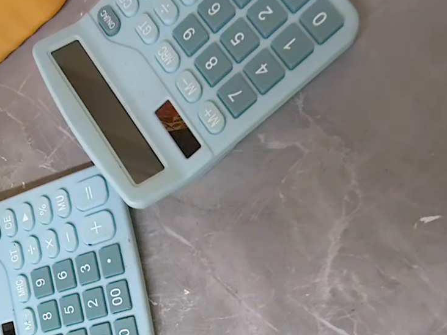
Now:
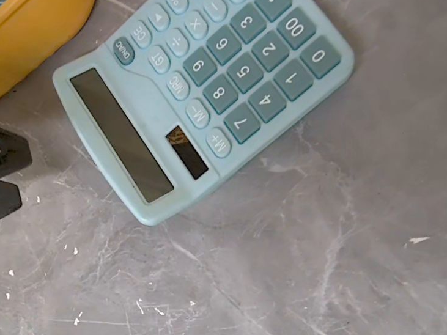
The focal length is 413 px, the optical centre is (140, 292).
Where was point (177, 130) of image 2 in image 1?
[166, 105]
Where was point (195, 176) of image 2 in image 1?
[187, 154]
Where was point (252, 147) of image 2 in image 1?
[248, 121]
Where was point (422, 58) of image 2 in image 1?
[434, 19]
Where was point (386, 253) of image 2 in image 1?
[394, 234]
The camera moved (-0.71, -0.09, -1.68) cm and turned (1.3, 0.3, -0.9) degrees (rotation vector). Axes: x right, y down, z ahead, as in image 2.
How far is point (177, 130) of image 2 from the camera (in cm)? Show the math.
Match in image 1: (166, 105)
Lens distortion: small, but non-square pixels can throw off triangulation
Depth: about 25.6 cm
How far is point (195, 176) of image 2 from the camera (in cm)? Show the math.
Match in image 1: (187, 154)
Lens distortion: small, but non-square pixels can throw off triangulation
Depth: about 25.0 cm
